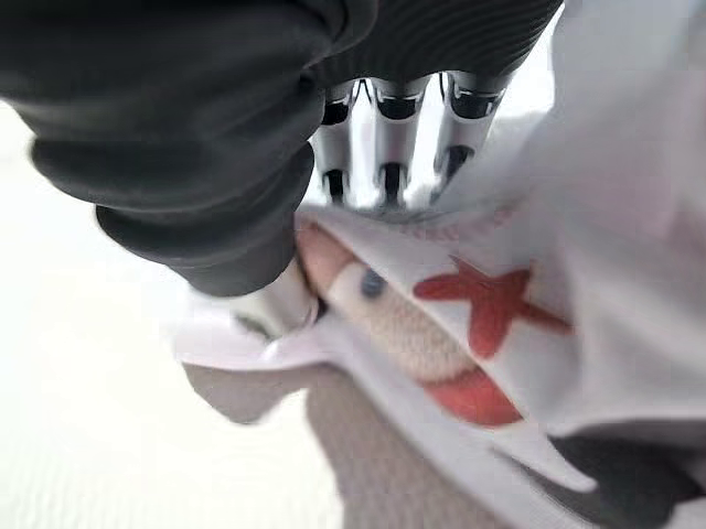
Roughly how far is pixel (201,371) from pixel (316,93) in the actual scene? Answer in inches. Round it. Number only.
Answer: 3
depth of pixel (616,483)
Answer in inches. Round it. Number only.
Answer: 3
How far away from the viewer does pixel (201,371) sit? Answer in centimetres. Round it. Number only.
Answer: 10
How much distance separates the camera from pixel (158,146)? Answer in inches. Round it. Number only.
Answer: 2
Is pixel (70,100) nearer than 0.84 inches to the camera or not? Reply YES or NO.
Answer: NO.
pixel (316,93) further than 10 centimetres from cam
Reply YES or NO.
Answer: NO.
